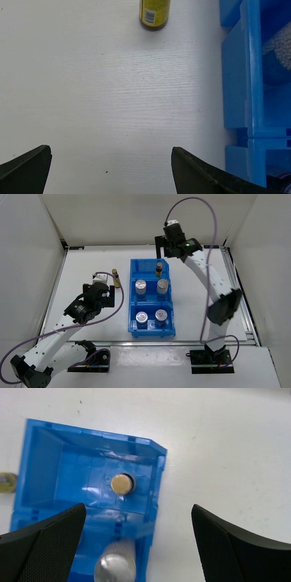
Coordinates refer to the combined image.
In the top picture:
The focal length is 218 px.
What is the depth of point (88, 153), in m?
0.341
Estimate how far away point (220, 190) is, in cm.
7.8
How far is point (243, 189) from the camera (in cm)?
7.5
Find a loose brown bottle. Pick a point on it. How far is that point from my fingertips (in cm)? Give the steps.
Where the fingertips would meet: at (109, 151), depth ≈ 14.9 cm
Loose brown bottle: at (154, 8), depth ≈ 27.8 cm
Forward = object depth − fingertip depth = 27.8 − 14.9 = 12.9 cm
Right of the fingertips ≈ 5.3 cm
Down from the fingertips ≈ -16.9 cm
Straight-line distance = √(forward² + right² + down²) = √(12.9² + 5.3² + (-16.9)²) = 21.9 cm
